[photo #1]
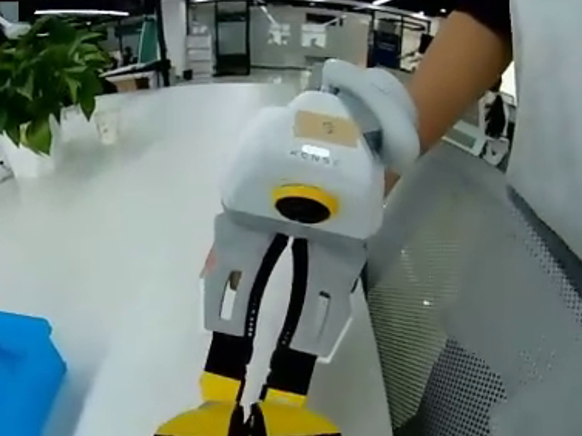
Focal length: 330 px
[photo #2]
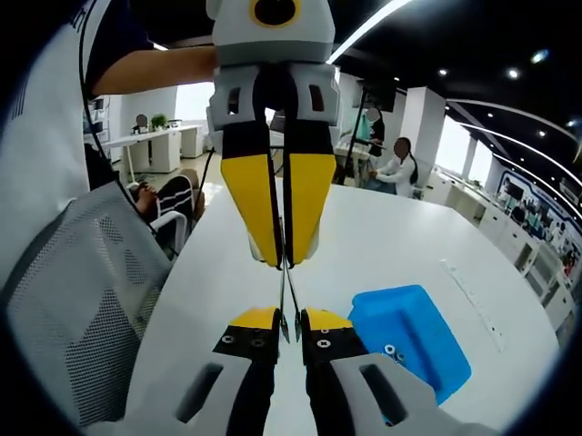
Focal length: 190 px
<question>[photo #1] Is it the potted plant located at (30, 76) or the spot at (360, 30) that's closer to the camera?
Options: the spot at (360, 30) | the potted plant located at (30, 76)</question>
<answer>the potted plant located at (30, 76)</answer>
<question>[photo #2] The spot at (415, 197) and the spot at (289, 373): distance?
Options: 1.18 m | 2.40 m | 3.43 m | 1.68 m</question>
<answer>2.40 m</answer>
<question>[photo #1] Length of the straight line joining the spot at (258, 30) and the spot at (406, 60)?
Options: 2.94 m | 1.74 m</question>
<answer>2.94 m</answer>
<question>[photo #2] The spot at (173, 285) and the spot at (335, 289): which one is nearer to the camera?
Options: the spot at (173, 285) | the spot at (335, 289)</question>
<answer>the spot at (173, 285)</answer>
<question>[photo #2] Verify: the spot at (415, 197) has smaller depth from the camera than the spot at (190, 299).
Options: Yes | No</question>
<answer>No</answer>
